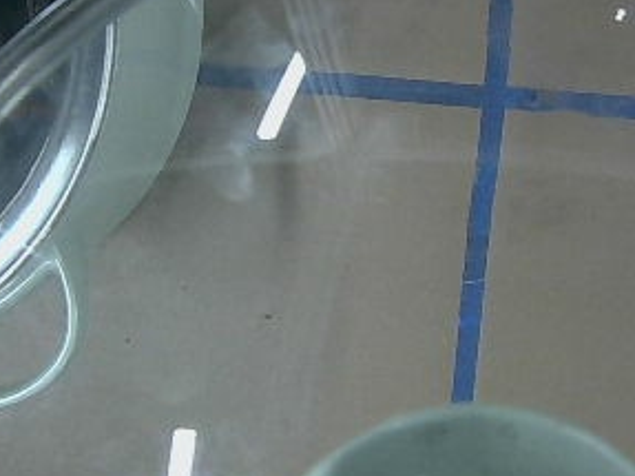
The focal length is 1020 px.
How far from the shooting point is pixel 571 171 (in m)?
0.443

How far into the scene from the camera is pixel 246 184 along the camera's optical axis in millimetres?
461

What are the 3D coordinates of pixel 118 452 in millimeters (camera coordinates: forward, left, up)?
(498, 94, -102)

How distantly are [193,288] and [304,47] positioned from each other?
4.77 inches

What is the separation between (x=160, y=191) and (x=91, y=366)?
0.091 metres

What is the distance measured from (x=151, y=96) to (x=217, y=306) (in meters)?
0.113

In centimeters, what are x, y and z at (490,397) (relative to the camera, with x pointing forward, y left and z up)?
(47.0, -8.0, -7.4)

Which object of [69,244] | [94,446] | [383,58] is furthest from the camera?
[94,446]

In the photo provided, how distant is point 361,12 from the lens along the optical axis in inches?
17.25

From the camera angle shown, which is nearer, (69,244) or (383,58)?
(69,244)

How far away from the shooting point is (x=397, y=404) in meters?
0.476

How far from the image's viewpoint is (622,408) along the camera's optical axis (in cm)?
46.4

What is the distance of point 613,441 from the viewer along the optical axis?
0.468 m

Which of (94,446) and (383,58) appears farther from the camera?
(94,446)

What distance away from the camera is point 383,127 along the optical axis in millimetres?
448

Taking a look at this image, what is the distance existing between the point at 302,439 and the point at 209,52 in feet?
0.603

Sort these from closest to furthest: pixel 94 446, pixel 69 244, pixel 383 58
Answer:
pixel 69 244
pixel 383 58
pixel 94 446

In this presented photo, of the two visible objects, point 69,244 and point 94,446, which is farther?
point 94,446

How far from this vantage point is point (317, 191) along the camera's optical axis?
45.8 cm

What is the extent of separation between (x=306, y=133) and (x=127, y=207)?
3.27 inches

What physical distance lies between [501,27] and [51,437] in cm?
28.3

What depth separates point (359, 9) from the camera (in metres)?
0.438

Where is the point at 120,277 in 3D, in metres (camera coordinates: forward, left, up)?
(0.477, 0.089, -0.018)
